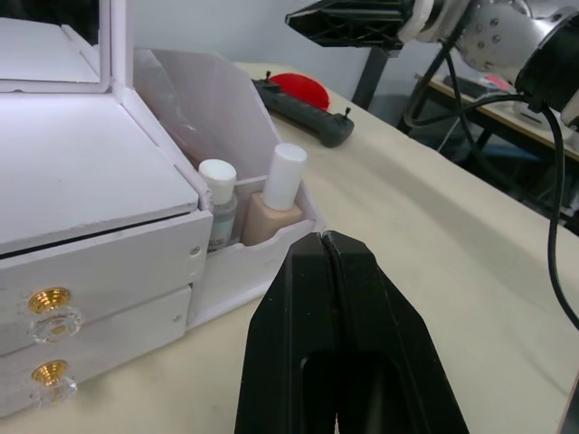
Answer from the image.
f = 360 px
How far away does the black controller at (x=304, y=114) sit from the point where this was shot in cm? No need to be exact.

56 cm.

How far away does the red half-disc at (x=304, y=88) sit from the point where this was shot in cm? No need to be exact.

68 cm.

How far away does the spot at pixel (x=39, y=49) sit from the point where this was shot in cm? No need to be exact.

24 cm.

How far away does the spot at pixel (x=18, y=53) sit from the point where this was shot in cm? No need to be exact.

23 cm.

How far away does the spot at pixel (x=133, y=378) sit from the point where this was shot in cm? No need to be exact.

22 cm.

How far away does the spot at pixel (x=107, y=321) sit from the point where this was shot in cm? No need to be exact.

18 cm.

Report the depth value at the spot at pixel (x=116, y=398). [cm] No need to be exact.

20 cm.

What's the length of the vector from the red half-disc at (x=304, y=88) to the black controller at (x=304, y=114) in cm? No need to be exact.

15 cm.

